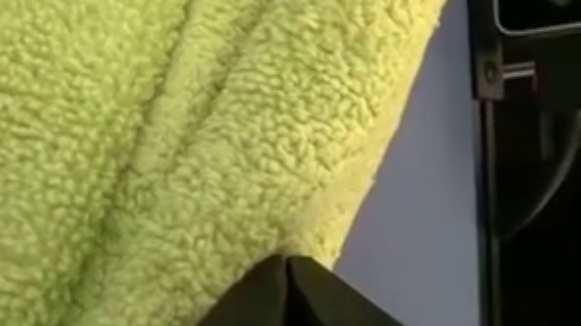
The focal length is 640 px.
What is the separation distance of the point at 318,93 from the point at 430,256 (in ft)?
0.413

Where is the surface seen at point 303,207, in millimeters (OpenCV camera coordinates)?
(2, 7, 104)

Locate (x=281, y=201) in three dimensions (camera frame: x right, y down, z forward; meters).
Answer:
(-0.002, 0.006, 0.101)

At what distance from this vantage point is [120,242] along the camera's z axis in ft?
0.315

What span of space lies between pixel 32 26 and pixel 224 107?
3.2cm

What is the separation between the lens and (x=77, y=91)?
0.097 m

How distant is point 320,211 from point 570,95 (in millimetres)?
176

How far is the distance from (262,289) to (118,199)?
28 mm

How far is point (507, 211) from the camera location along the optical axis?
259 mm

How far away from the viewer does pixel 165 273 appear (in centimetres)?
9.2

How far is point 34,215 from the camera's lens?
0.299ft

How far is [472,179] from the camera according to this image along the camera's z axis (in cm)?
23.8

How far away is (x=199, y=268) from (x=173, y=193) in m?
0.012

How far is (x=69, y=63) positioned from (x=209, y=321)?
0.152 ft

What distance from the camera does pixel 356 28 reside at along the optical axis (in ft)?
0.363

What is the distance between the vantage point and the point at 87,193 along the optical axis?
9.6cm

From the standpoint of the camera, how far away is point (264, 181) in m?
0.099

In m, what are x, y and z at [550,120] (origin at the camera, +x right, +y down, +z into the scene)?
(0.099, -0.016, 0.257)
